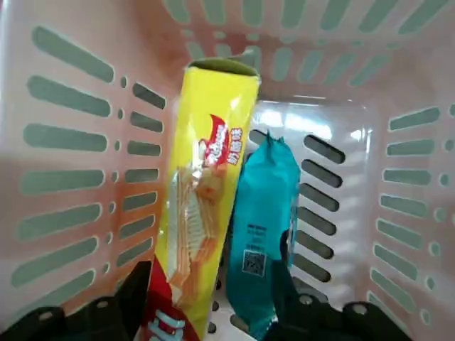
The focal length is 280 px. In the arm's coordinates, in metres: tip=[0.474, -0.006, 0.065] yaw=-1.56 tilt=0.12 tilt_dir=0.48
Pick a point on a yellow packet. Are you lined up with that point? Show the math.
Yellow packet: pixel (202, 206)
Spot straight below the gripper: (213, 268)
Gap right in the image ≈ 0.000 m
Gap up in the image ≈ 0.040 m
Image right, in the arm's axes = (cos(yaw), sin(yaw)) = (cos(-1.56), sin(-1.56)) = (0.011, -1.000)
Image up, in the arm's axes = (-sin(yaw), cos(yaw)) = (1.000, 0.011)
Move = gap right · image right + gap up · image up = 0.000 · (0.011, -1.000) + 0.040 · (1.000, 0.011) = (0.040, 0.000) m
Target = tip + move = (0.474, -0.006) + (0.040, 0.000) = (0.514, -0.006) m
Distance to move = √(0.040² + 0.000²) = 0.040 m
Lined up (within 0.02 m)? 0.040 ≥ 0.02, so no
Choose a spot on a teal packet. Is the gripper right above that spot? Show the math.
Teal packet: pixel (263, 235)
Spot straight below the gripper: (213, 268)
Gap right in the image ≈ 0.029 m
Gap up in the image ≈ 0.017 m
Image right, in the arm's axes = (cos(yaw), sin(yaw)) = (cos(-1.56), sin(-1.56)) = (0.011, -1.000)
Image up, in the arm's axes = (-sin(yaw), cos(yaw)) = (1.000, 0.011)
Move = gap right · image right + gap up · image up = 0.029 · (0.011, -1.000) + 0.017 · (1.000, 0.011) = (0.017, -0.029) m
Target = tip + move = (0.474, -0.006) + (0.017, -0.029) = (0.491, -0.035) m
Distance to move = √(0.017² + (-0.029)²) = 0.034 m
Lined up (within 0.02 m)? 0.034 ≥ 0.02, so no
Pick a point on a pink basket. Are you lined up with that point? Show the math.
Pink basket: pixel (65, 142)
Spot straight below the gripper: (213, 268)
Gap right in the image ≈ -0.049 m
Gap up in the image ≈ 0.067 m
Image right, in the arm's axes = (cos(yaw), sin(yaw)) = (cos(-1.56), sin(-1.56)) = (0.011, -1.000)
Image up, in the arm's axes = (-sin(yaw), cos(yaw)) = (1.000, 0.011)
Move = gap right · image right + gap up · image up = -0.049 · (0.011, -1.000) + 0.067 · (1.000, 0.011) = (0.066, 0.050) m
Target = tip + move = (0.474, -0.006) + (0.066, 0.050) = (0.540, 0.044) m
Distance to move = √(0.066² + 0.050²) = 0.083 m
Lined up (within 0.02 m)? 0.083 ≥ 0.02, so no
